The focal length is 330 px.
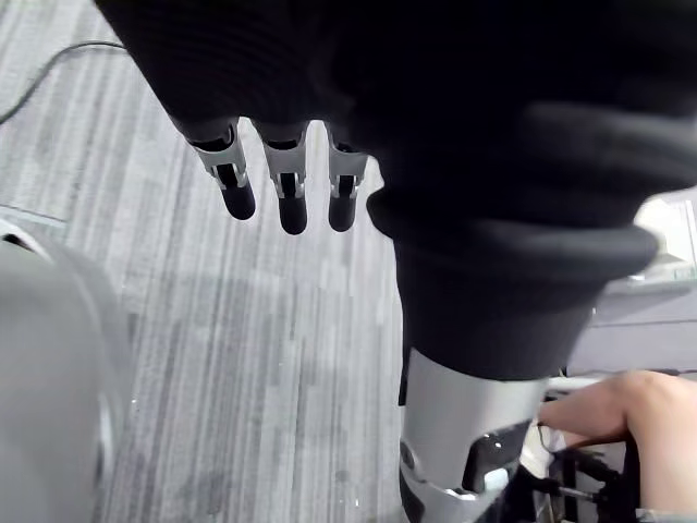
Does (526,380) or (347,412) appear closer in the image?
(526,380)

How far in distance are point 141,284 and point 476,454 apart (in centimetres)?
63.2

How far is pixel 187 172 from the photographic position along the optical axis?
2.089 feet

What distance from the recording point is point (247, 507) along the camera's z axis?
63.0 cm

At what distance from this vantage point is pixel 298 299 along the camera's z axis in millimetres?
769

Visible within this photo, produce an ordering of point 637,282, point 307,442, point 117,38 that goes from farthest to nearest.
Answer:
1. point 637,282
2. point 307,442
3. point 117,38

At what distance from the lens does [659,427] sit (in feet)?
2.51

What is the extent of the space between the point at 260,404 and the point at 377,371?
341 millimetres

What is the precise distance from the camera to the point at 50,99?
510 mm

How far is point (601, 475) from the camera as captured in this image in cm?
89.9

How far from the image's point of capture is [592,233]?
0.05m

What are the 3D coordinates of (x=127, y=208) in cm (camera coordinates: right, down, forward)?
(-39.2, -10.8, 56.4)

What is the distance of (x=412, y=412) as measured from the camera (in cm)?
7.1

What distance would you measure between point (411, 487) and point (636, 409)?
101.4 cm

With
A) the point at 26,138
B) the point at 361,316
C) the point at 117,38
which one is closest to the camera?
the point at 26,138

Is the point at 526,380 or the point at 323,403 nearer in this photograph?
the point at 526,380

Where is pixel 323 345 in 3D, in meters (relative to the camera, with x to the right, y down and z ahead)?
(-0.080, 0.181, 0.800)

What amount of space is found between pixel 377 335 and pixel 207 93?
34.85 inches

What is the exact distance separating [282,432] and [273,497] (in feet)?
0.40

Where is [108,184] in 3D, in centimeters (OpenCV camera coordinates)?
(-41.5, -14.6, 54.9)

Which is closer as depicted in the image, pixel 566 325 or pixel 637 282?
pixel 566 325

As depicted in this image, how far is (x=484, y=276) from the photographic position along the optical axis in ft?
0.16

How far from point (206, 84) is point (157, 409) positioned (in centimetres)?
63.6
